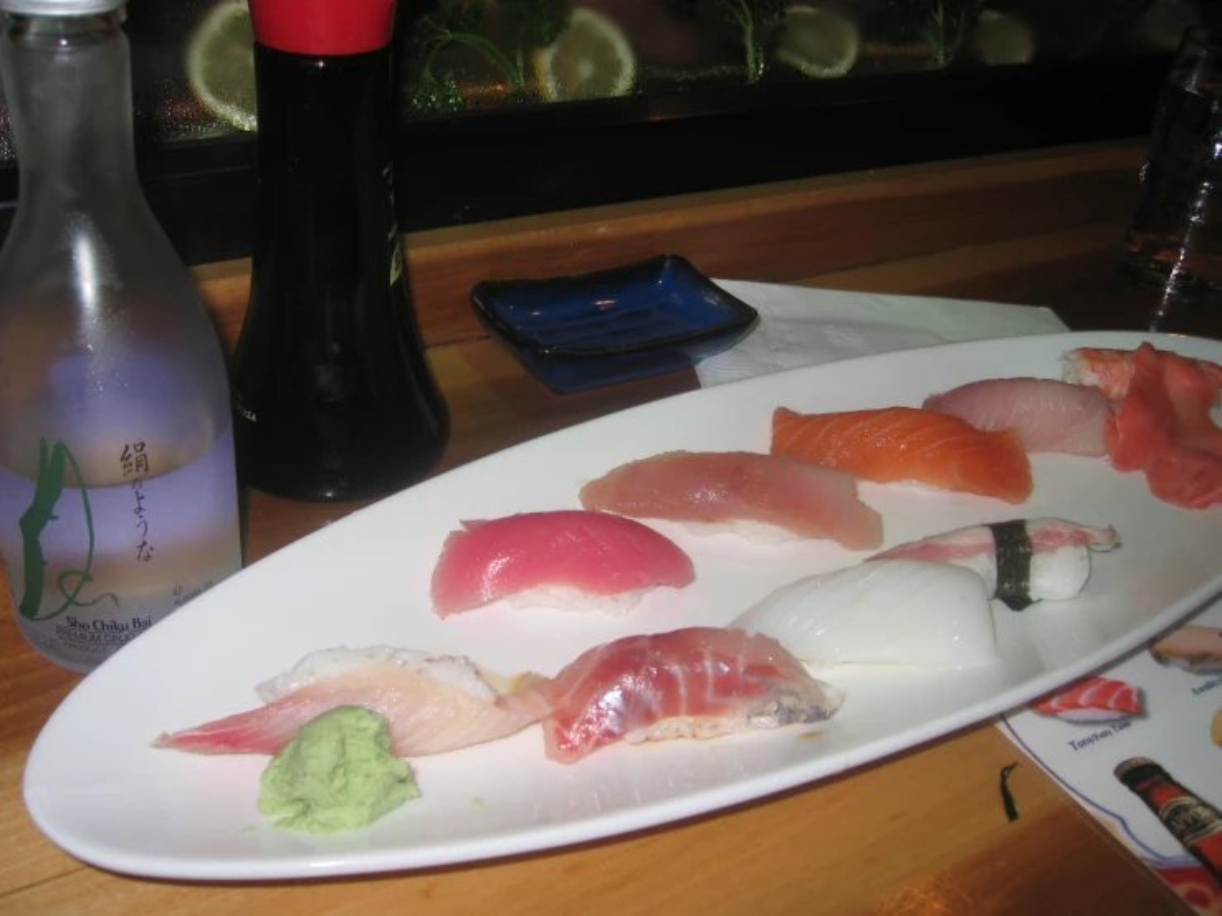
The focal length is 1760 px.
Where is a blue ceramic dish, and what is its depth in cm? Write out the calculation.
Pixel: (614, 321)
Endpoints: (485, 324), (756, 314)
Apparent size = sqrt((756 - 485)^2 + (324 - 314)^2) = 271 px
Physical size: about 10.4 cm
Distance = focal length * physical size / apparent size = 1760 * 10.4 / 271 = 67.5 cm
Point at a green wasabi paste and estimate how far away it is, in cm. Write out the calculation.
Pixel: (336, 774)
Endpoints: (258, 804), (392, 754)
Apparent size = sqrt((392 - 258)^2 + (804 - 754)^2) = 143 px
Physical size: about 3.6 cm
Distance = focal length * physical size / apparent size = 1760 * 3.6 / 143 = 44.3 cm
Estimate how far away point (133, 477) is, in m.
0.479
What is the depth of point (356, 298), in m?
0.554
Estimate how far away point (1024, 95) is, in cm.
86.9
